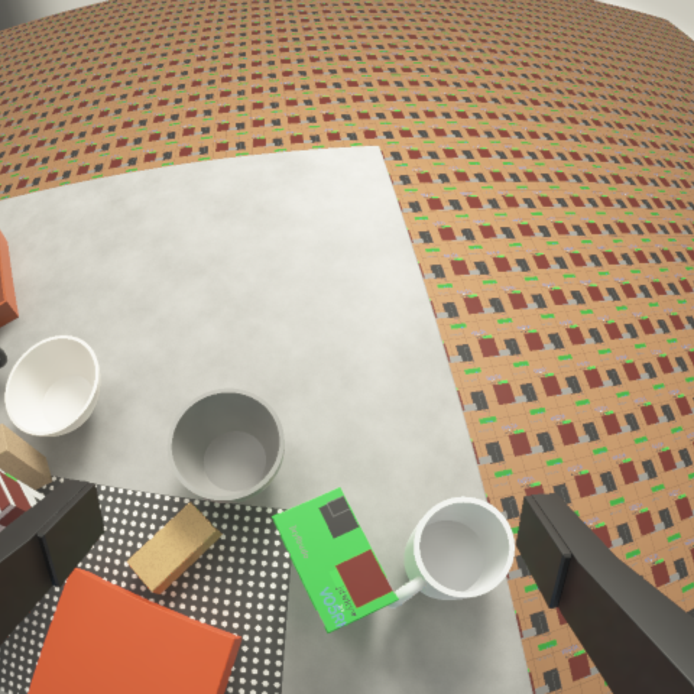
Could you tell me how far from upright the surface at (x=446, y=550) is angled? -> 90°
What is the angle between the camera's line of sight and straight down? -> 32°
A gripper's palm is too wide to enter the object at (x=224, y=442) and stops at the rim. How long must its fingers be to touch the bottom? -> 47mm
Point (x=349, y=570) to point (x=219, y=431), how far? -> 228mm
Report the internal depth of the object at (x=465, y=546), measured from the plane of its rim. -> 60mm
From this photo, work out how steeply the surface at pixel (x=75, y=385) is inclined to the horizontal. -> 0°
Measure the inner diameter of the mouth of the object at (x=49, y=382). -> 102mm
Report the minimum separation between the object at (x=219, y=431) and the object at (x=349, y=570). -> 48mm
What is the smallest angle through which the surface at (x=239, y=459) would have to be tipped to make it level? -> 0°
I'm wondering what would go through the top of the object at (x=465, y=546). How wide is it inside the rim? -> 70mm
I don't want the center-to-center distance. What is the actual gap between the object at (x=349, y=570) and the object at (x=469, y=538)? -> 5mm
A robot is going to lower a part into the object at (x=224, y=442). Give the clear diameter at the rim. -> 92mm
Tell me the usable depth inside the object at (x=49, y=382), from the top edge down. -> 40mm
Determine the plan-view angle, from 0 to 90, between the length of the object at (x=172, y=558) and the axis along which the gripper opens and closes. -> 49°
